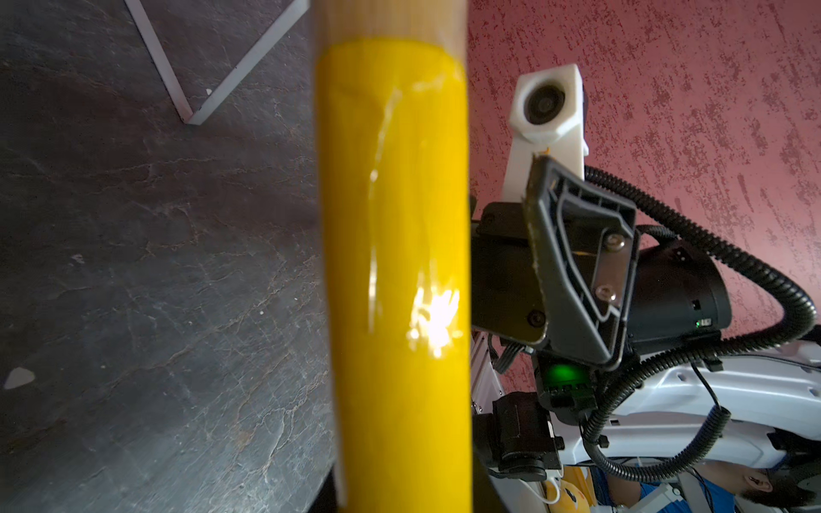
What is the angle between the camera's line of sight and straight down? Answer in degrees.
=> 64
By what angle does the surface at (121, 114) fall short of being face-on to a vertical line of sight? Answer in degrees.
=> 0
